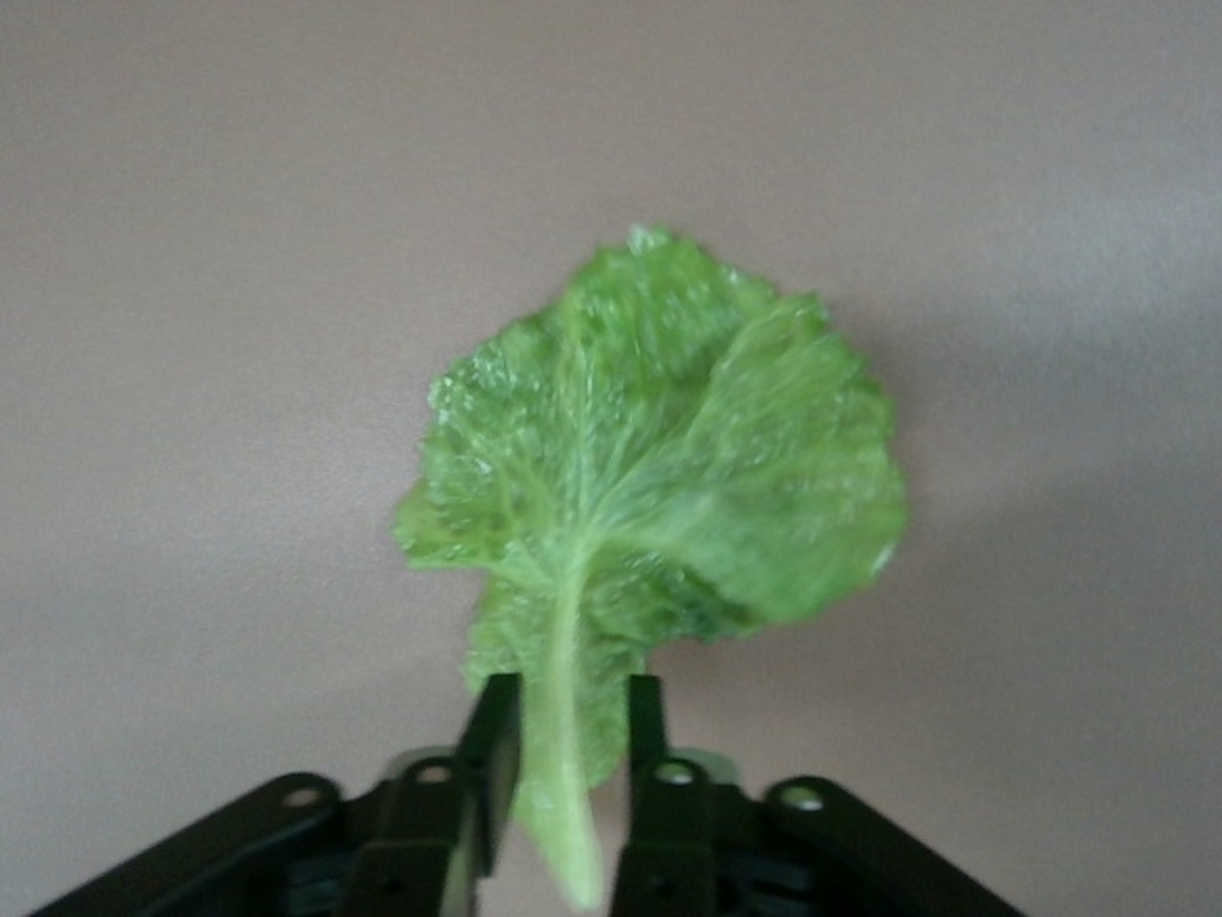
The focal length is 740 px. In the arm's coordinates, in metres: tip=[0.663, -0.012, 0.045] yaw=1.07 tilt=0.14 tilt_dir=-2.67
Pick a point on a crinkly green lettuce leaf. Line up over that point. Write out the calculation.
Crinkly green lettuce leaf: at (659, 467)
Going straight down, the gripper lands at: (593, 697)
Gap right in the image ≈ 0.020 m
Gap up in the image ≈ 0.061 m
Image right, in the arm's axes = (cos(yaw), sin(yaw)) = (cos(1.07), sin(1.07)) = (0.480, 0.877)
Image up, in the arm's axes = (-sin(yaw), cos(yaw)) = (-0.877, 0.480)
Move = gap right × image right + gap up × image up = 0.020 × (0.480, 0.877) + 0.061 × (-0.877, 0.480) = (-0.044, 0.047) m
Target = tip + move = (0.663, -0.012) + (-0.044, 0.047) = (0.619, 0.035) m
Length of the move = √((-0.044)² + 0.047²) = 0.064 m
Lined up to begin with (within 0.02 m)? 0.064 ≥ 0.02, so no
